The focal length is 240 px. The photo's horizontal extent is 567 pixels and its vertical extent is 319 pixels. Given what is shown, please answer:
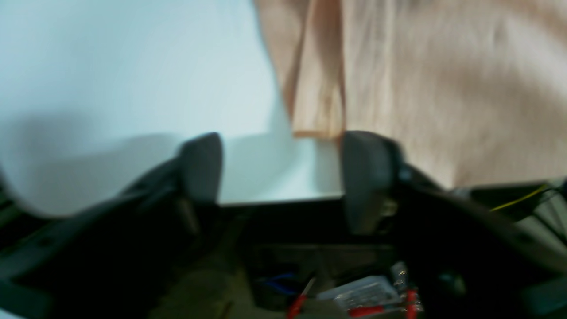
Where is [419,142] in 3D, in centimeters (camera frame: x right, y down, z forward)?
(7.5, -1.1, 13.8)

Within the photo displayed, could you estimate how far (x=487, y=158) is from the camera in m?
0.137

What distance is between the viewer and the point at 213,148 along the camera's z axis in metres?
0.102

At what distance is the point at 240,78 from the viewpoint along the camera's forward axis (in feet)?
0.478

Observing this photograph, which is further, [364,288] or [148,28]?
[364,288]

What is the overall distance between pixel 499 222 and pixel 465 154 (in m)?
0.100

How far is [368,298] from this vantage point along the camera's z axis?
555 millimetres

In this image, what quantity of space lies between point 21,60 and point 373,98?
0.256 m

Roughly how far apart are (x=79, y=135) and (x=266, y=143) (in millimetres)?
158

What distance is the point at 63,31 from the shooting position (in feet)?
0.525

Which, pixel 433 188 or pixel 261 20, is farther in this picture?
pixel 261 20

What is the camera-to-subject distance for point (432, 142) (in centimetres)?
13.7

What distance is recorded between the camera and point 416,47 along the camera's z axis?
4.88 inches

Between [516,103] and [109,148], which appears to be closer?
[516,103]

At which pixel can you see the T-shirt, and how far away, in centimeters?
[442,88], 12.8 centimeters

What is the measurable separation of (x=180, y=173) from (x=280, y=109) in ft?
0.268

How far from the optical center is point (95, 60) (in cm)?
16.3

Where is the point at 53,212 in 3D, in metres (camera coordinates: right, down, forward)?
(-0.233, 0.050, 0.236)
